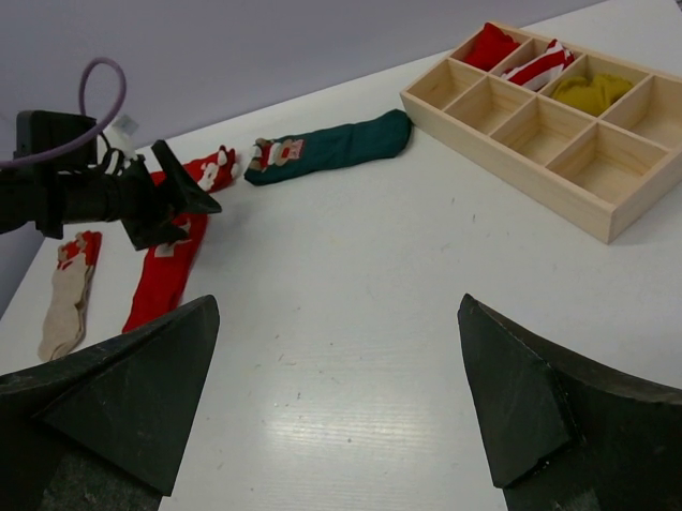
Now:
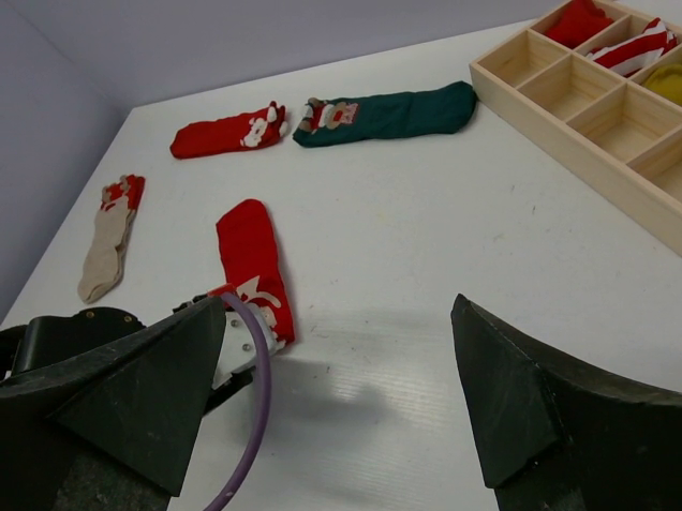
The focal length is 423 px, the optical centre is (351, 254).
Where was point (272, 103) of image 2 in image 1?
[222, 147]
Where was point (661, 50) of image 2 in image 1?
[561, 66]
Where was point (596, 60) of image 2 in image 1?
[510, 79]
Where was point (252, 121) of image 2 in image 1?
[204, 166]
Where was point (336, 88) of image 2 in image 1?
[280, 127]
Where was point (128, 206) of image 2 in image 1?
[85, 262]
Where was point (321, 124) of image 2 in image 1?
[270, 162]
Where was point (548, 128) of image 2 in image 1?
[475, 142]
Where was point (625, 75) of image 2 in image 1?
[535, 90]
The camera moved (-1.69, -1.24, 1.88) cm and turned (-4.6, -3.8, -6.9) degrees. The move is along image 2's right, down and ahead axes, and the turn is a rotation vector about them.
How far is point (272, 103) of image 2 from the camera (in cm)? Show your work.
Same point in image 1: (222, 147)
Lens distortion: small
Without the rotation = (222, 147) rotated by (4.6, 3.8, 6.9) degrees = (265, 99)
Shift in x = 265 − 272 = -7 px, too small to triangulate
Depth by eye ≈ 67.1 cm
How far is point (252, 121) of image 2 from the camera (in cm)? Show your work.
Same point in image 1: (204, 166)
Lens distortion: small
Without the rotation = (204, 166) rotated by (4.6, 3.8, 6.9) degrees = (246, 117)
Shift in x = 246 − 252 = -6 px, too small to triangulate
Depth by eye ≈ 69.6 cm
